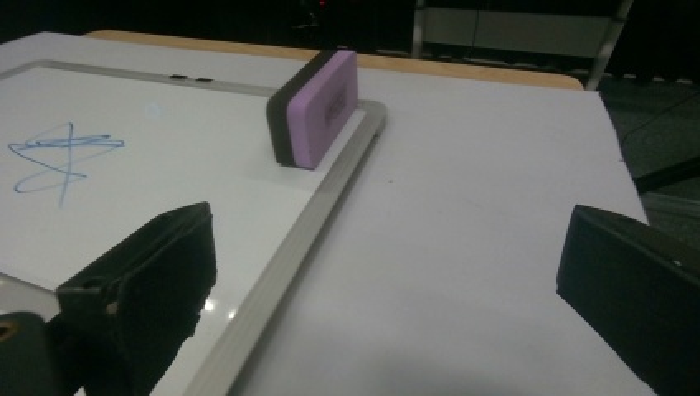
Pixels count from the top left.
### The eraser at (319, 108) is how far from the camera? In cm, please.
Somewhere near 25 cm.

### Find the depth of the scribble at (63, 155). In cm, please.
The scribble at (63, 155) sits about 28 cm away.

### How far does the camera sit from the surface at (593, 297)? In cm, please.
Maybe 8 cm.

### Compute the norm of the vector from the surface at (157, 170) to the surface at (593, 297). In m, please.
I get 0.27 m.

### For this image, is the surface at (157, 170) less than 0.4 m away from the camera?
yes

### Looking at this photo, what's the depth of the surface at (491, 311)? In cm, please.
About 18 cm from the camera.

